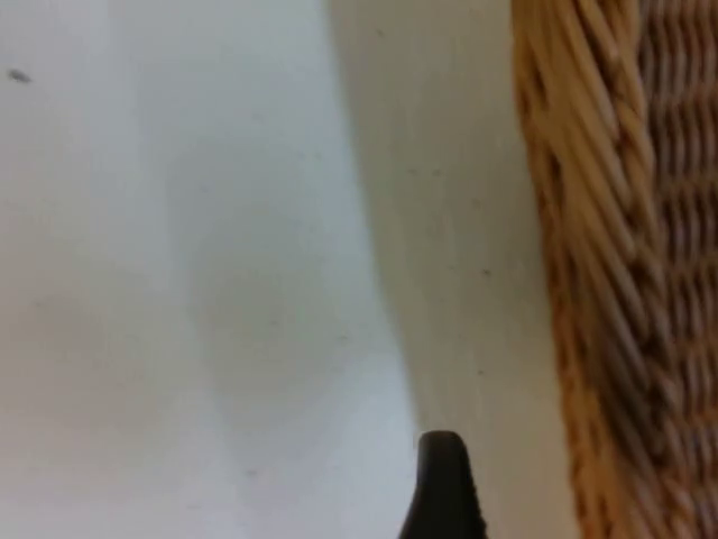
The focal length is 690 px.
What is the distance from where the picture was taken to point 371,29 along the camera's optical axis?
0.183m

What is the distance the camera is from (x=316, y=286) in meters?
0.185

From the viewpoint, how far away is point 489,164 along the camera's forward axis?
0.196m

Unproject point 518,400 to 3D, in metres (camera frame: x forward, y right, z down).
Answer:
(0.207, 0.047, 0.035)

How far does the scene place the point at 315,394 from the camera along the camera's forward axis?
0.617 feet

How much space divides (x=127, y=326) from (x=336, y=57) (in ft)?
0.286

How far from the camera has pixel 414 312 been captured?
0.194 metres

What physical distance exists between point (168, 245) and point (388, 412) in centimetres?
7.6

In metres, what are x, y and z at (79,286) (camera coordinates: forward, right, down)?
(0.168, -0.069, 0.001)

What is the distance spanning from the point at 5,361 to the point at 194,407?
46 millimetres

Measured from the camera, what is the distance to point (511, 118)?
0.197 meters

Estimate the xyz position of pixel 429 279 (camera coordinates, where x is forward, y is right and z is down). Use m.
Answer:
(0.195, 0.019, -0.001)

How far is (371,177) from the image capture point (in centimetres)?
18.7

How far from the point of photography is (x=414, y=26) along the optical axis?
0.609 ft

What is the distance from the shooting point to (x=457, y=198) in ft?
0.638

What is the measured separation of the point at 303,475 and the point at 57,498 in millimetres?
62

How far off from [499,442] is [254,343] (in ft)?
0.264

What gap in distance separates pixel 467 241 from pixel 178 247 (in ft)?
0.261
